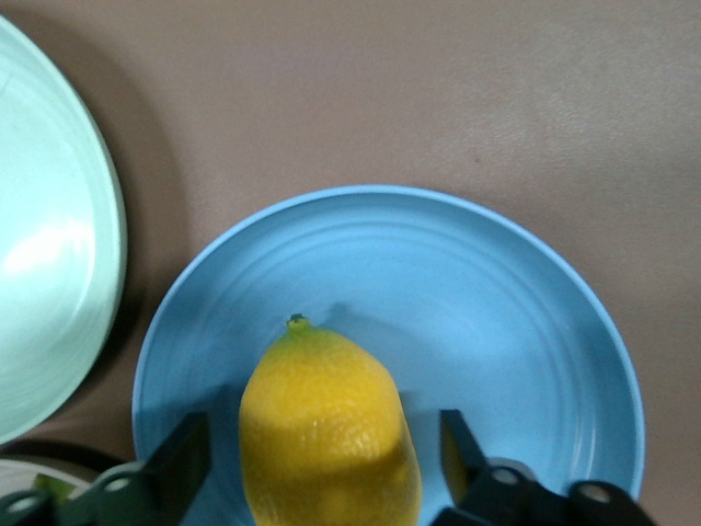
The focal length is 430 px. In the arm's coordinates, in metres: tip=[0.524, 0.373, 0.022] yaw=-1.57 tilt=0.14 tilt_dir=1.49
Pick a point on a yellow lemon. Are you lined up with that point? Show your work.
Yellow lemon: at (330, 433)
Spot straight below the gripper: (325, 419)
Offset right in the picture ≈ 0.007 m
Offset up in the picture ≈ 0.011 m (measured in the arm's xy plane; from this camera angle, the point appears below the landing spot)
Picture right, in the arm's axes = (cos(yaw), sin(yaw)) = (cos(-1.57), sin(-1.57)) = (0.001, -1.000)
Picture up, in the arm's axes = (-sin(yaw), cos(yaw)) = (1.000, 0.001)
Move = offset right * picture right + offset up * picture up = 0.007 * (0.001, -1.000) + 0.011 * (1.000, 0.001) = (0.011, -0.007) m
Target = tip + move = (0.524, 0.373) + (0.011, -0.007) = (0.535, 0.366) m
Distance to move = sqrt(0.011^2 + (-0.007)^2) = 0.013 m
Lined up (within 0.02 m)? 0.013 < 0.02, so yes
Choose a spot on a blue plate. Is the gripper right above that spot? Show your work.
Blue plate: at (516, 318)
Spot straight below the gripper: (325, 419)
Offset right in the picture ≈ 0.072 m
Offset up in the picture ≈ 0.039 m
Picture right, in the arm's axes = (cos(yaw), sin(yaw)) = (cos(-1.57), sin(-1.57)) = (0.001, -1.000)
Picture up, in the arm's axes = (-sin(yaw), cos(yaw)) = (1.000, 0.001)
Move = offset right * picture right + offset up * picture up = 0.072 * (0.001, -1.000) + 0.039 * (1.000, 0.001) = (0.039, -0.072) m
Target = tip + move = (0.524, 0.373) + (0.039, -0.072) = (0.563, 0.301) m
Distance to move = sqrt(0.039^2 + (-0.072)^2) = 0.082 m
Lined up (within 0.02 m)? 0.082 >= 0.02, so no
